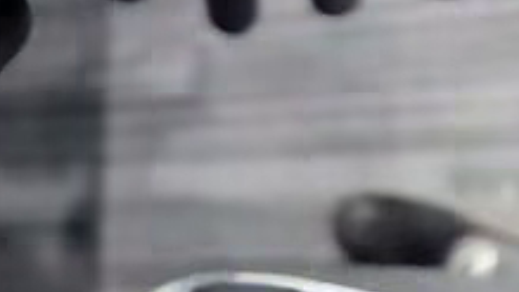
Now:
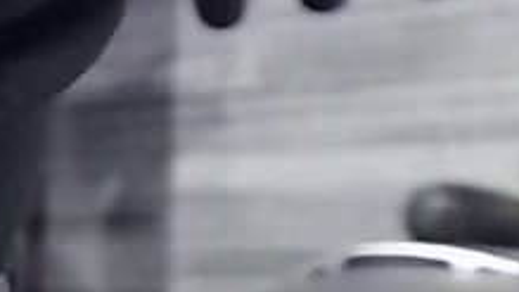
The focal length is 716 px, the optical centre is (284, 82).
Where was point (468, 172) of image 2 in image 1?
[393, 182]
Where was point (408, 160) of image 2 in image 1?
[337, 169]
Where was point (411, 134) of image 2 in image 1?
[338, 145]
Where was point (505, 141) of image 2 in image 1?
[429, 152]
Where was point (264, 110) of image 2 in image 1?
[195, 120]
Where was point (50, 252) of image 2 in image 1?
out of view
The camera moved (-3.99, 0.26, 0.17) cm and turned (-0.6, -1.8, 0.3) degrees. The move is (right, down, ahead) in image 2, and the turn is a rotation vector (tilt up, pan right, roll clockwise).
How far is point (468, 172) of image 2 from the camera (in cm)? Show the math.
Match in image 1: (393, 182)
Lens distortion: small
With the camera's turn undone = (393, 182) rotated by (0.6, 1.8, -0.3) degrees = (416, 174)
Parallax in x = 416 − 468 = -52 px
Pixels from centre = 416 − 284 = 132 px
Depth = (focal length × move right − pixels from centre × move ahead) / parallax = (716 × (-3.99) − 132 × 0.17) / (-52) = (-2856.84 − 22.44) / (-52) = -2879.28 / (-52) = 55.4 cm
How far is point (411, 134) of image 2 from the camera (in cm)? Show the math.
Match in image 1: (338, 145)
Lens distortion: small
With the camera's turn undone = (338, 145) rotated by (0.6, 1.8, -0.3) degrees = (361, 137)
Parallax in x = 361 − 411 = -50 px
Pixels from centre = 361 − 284 = 77 px
Depth = (focal length × move right − pixels from centre × move ahead) / parallax = (716 × (-3.99) − 77 × 0.17) / (-50) = (-2856.84 − 13.09) / (-50) = -2869.93 / (-50) = 57.4 cm
